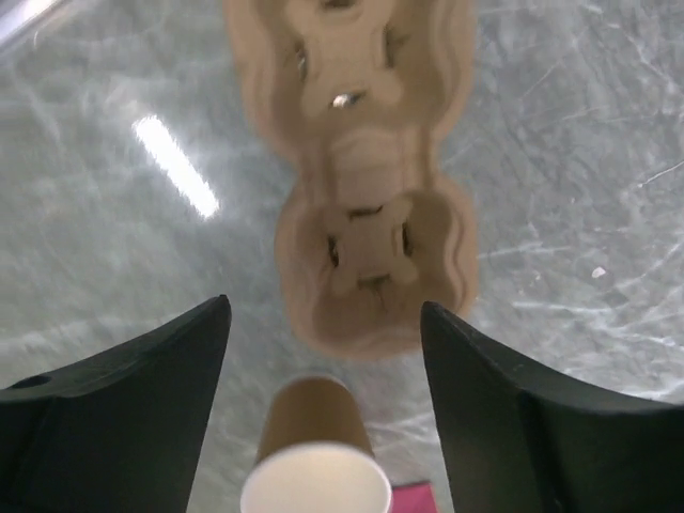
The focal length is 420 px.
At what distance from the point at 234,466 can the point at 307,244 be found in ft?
0.749

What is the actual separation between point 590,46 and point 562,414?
0.284 meters

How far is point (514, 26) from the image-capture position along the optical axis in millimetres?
250

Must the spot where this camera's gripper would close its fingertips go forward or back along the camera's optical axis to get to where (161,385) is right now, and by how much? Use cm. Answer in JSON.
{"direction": "back", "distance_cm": 5.3}

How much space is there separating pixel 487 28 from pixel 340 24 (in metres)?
0.098

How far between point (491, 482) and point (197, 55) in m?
0.253

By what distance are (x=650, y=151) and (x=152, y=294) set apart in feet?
1.171

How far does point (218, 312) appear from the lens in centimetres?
13.9

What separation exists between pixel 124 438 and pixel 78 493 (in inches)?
0.45

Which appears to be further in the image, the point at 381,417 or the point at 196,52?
the point at 381,417

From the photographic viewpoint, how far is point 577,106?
0.270 metres

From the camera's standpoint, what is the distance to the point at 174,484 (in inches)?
4.09

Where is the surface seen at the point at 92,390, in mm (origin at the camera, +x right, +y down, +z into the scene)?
(-42, 22, 70)

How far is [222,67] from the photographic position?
243mm

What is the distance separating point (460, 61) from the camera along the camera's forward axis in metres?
0.185

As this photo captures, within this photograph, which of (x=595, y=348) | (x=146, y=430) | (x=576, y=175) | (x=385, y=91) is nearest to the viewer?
(x=146, y=430)

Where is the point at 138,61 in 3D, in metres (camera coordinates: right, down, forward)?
(-0.116, -0.114, 0.238)

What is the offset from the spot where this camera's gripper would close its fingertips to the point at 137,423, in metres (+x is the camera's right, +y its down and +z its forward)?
(-0.036, 0.016, -0.064)

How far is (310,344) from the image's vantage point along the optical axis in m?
0.233

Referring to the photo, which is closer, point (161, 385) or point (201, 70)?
point (161, 385)

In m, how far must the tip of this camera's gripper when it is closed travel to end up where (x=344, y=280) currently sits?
0.118

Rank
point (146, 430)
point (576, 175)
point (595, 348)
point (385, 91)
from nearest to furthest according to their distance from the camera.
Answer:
point (146, 430) → point (385, 91) → point (576, 175) → point (595, 348)

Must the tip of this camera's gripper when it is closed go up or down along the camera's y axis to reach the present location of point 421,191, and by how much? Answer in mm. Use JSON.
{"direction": "up", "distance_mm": 51}

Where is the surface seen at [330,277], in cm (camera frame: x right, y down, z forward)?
(-0.6, 1.1, 26.0)

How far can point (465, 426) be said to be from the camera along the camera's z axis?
0.098 metres

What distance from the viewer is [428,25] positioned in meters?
0.186

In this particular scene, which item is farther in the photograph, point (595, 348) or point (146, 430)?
point (595, 348)
